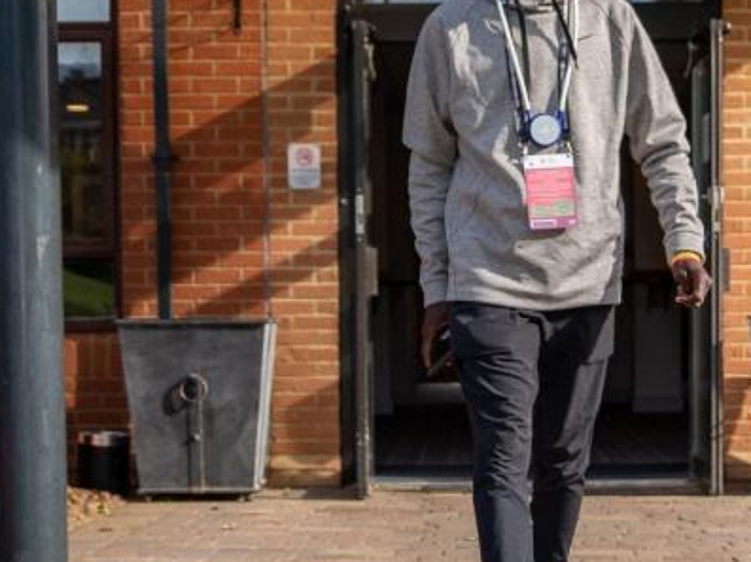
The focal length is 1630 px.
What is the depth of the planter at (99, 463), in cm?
806.2
